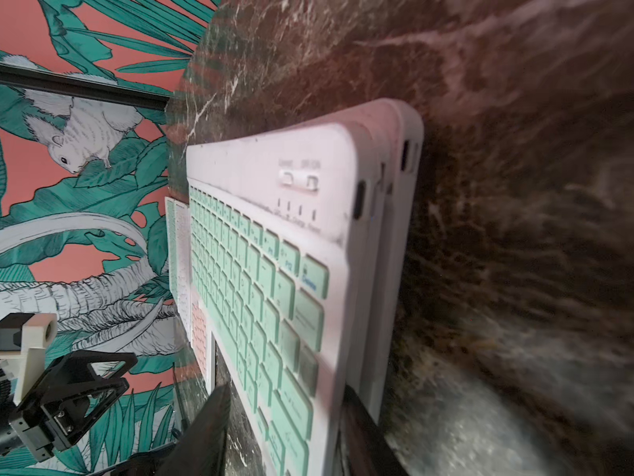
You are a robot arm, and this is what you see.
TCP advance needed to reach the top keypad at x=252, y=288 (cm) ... 5.5
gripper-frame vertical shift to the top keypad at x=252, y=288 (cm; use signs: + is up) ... 0.5
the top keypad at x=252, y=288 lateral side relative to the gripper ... left
